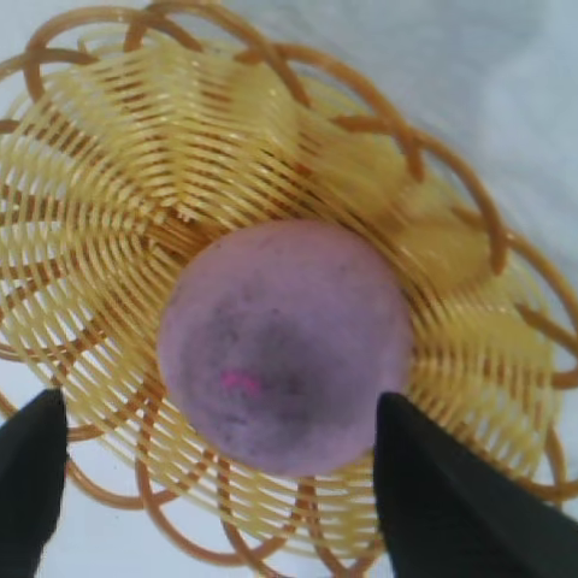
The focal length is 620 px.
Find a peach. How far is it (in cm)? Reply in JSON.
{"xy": [287, 342], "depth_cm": 12.6}
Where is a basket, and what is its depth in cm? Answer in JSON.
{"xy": [77, 216], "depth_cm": 17.2}
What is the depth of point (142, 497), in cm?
16.5
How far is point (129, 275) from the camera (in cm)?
17.8
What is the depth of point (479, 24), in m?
0.150
